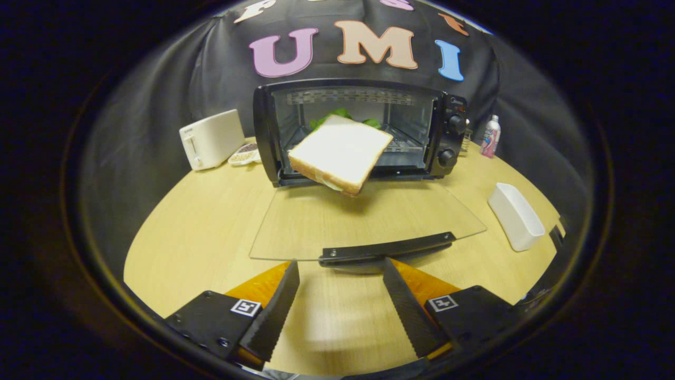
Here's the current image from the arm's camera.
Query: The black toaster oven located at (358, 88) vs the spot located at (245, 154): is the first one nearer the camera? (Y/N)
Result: Y
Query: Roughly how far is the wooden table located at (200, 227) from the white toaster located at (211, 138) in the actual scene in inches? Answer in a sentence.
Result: In the real scene, the wooden table located at (200, 227) and the white toaster located at (211, 138) are separated by 12.1in, point to point.
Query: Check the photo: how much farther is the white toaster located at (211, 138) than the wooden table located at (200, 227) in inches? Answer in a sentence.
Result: The white toaster located at (211, 138) is more remote from the camera than the wooden table located at (200, 227) by 5.5in.
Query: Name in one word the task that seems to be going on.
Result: Toasting
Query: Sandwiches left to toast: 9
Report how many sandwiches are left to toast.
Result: There are 9 sandwiches left to toast.
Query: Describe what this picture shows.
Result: A sandwich sits at the front of an open black toaster oven on a light wooden table, with two gripper fingers in the foreground and colourful letters on a dark backdrop.
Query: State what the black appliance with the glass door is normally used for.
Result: Toasting or baking food
